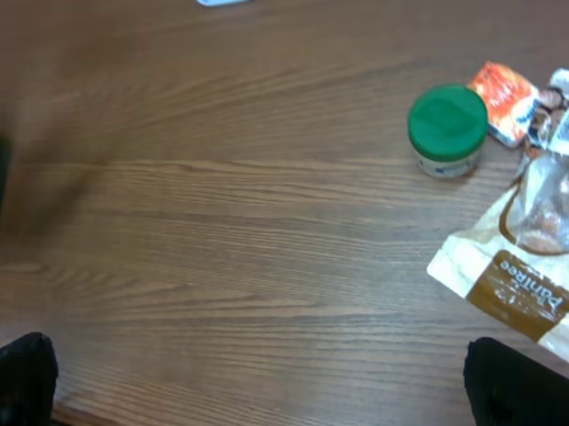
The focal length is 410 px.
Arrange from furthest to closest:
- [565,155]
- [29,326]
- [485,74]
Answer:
[29,326] → [485,74] → [565,155]

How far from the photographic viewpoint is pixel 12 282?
2.084 feet

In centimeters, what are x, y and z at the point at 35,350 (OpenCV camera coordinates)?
(-5.0, 2.8, 8.2)

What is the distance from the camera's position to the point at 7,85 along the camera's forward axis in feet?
2.40

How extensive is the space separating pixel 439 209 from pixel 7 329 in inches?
25.40

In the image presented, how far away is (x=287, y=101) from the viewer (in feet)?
1.69

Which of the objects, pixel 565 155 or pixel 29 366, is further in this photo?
pixel 565 155

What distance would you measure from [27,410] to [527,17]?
20.56 inches

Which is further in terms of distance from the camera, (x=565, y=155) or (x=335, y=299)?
(x=335, y=299)

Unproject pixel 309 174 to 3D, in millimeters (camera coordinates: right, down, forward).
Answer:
(30, -45, 487)

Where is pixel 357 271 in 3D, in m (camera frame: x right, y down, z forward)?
(0.078, 0.063, 0.448)

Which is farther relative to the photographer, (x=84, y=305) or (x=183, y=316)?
(x=84, y=305)

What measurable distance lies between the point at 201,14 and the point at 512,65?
0.41 m

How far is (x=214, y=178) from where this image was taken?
0.53 metres

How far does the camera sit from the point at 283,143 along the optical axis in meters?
0.51

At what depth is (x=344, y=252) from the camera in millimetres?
456

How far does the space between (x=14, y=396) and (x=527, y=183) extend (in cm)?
40.0

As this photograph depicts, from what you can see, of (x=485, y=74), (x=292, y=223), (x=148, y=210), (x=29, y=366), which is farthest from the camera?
(x=148, y=210)

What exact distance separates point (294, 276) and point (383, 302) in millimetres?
101

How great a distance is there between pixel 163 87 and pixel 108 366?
0.40 m

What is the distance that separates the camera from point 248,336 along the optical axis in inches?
18.84

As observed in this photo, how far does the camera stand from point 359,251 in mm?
451

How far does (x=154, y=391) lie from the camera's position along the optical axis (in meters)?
0.51
